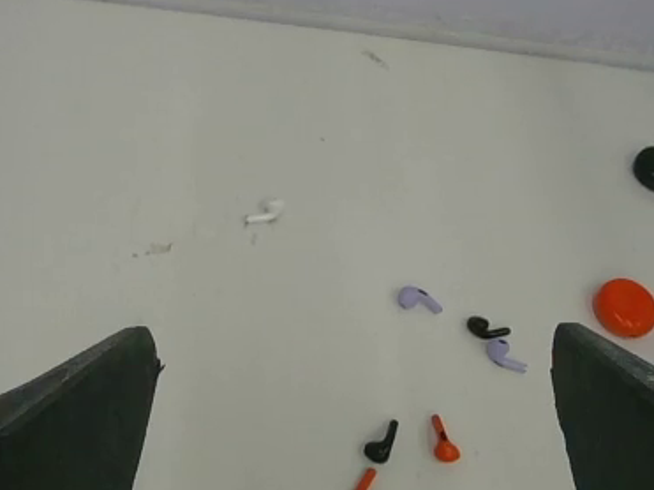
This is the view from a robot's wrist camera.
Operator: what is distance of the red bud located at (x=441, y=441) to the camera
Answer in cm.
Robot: around 43.3 cm
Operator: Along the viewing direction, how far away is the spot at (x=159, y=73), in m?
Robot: around 0.591 m
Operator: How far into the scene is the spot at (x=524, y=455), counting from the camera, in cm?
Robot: around 44.8 cm
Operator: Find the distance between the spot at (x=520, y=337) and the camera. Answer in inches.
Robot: around 19.8 in
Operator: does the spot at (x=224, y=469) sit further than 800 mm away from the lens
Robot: nope
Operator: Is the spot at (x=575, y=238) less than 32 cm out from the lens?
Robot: nope
